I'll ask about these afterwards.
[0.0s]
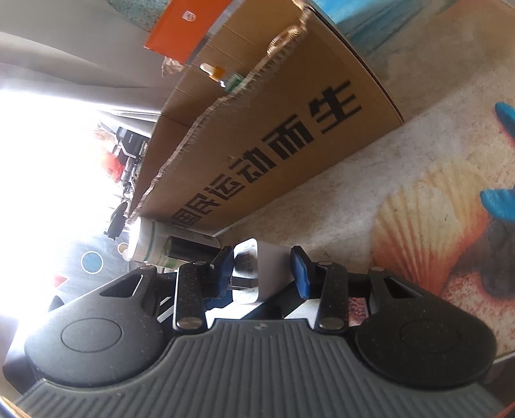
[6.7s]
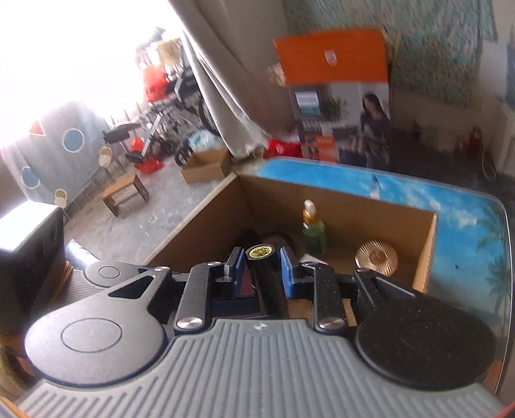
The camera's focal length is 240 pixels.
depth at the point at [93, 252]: 133.9cm
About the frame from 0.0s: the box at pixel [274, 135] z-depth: 16.1cm
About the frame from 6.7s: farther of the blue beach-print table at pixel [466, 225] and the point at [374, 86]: the point at [374, 86]
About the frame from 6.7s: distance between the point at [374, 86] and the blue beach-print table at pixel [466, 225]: 67.8cm
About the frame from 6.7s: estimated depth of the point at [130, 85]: 194.5cm
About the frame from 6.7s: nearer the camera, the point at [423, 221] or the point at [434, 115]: the point at [423, 221]
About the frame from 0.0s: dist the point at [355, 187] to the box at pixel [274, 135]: 7.4cm
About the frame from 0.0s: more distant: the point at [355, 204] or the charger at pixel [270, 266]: the point at [355, 204]
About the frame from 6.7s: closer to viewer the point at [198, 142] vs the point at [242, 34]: the point at [242, 34]
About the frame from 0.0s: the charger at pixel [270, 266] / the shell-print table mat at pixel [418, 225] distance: 9.7cm
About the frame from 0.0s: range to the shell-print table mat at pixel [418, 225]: 12.9cm
